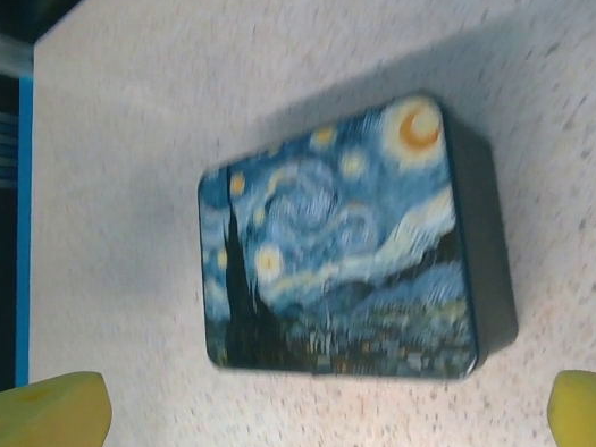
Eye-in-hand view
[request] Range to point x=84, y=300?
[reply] Approximately 55.5 cm.
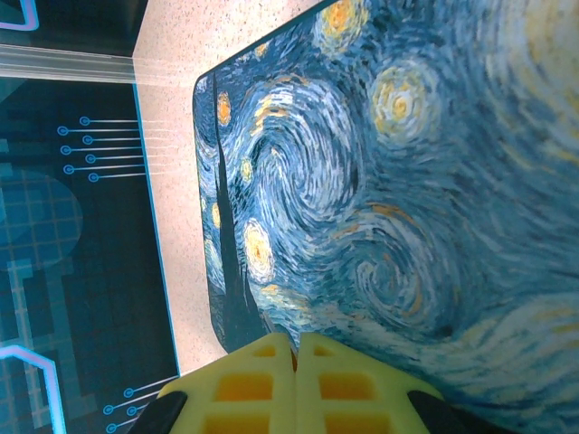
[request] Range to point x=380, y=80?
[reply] Approximately 7.1 cm.
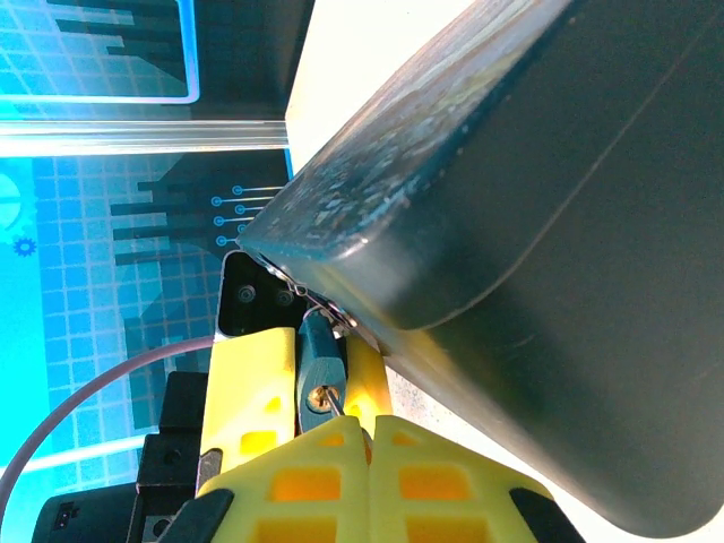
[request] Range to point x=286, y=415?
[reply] Approximately 11.9 cm.
